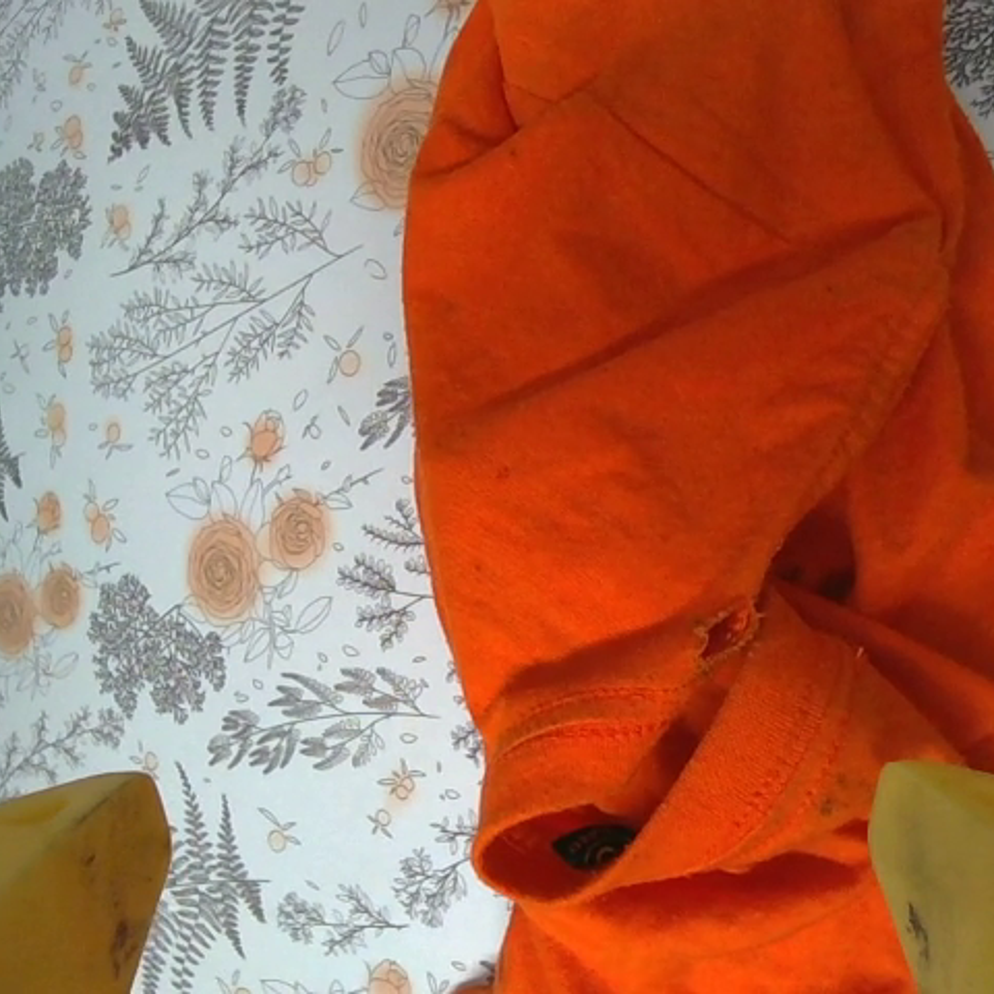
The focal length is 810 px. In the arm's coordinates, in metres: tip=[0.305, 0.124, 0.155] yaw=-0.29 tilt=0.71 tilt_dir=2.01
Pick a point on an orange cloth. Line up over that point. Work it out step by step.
Orange cloth: at (777, 533)
Going straight down, the gripper lands at: (713, 695)
Error right in the image ≈ 0.012 m
Error up in the image ≈ 0.032 m
Image right, in the arm's axes = (cos(yaw), sin(yaw)) = (cos(-0.29), sin(-0.29)) = (0.958, -0.286)
Image up, in the arm's axes = (-sin(yaw), cos(yaw)) = (0.286, 0.958)
Move = error right · image right + error up · image up = 0.012 · (0.958, -0.286) + 0.032 · (0.286, 0.958) = (0.021, 0.027) m
New position = tip + move = (0.305, 0.124) + (0.021, 0.027) = (0.326, 0.151) m
Length of the move = √(0.021² + 0.027²) = 0.034 m
Lined up to begin with (within 0.02 m)? 0.034 ≥ 0.02, so no
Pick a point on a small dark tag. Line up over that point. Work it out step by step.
Small dark tag: at (593, 848)
Going straight down, the gripper lands at: (713, 695)
Error right in the image ≈ -0.032 m
Error up in the image ≈ -0.038 m
Image right, in the arm's axes = (cos(yaw), sin(yaw)) = (cos(-0.29), sin(-0.29)) = (0.958, -0.286)
Image up, in the arm's axes = (-sin(yaw), cos(yaw)) = (0.286, 0.958)
Move = error right · image right + error up · image up = -0.032 · (0.958, -0.286) + (-0.038) · (0.286, 0.958) = (-0.042, -0.027) m
New position = tip + move = (0.305, 0.124) + (-0.042, -0.027) = (0.263, 0.097) m
Length of the move = √((-0.042)² + (-0.027)²) = 0.050 m
Lined up to begin with (within 0.02 m)? 0.050 ≥ 0.02, so no
